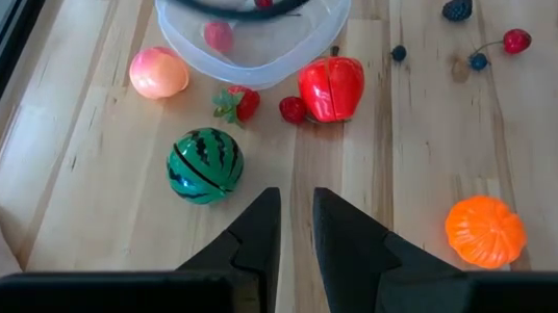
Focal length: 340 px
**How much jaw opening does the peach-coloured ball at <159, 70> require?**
Roughly 5.4 centimeters.

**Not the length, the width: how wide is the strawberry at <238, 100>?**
3.7 centimeters

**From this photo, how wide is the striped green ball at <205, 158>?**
Looks like 5.8 centimeters.

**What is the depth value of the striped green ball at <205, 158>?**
Looks like 25.1 centimeters.

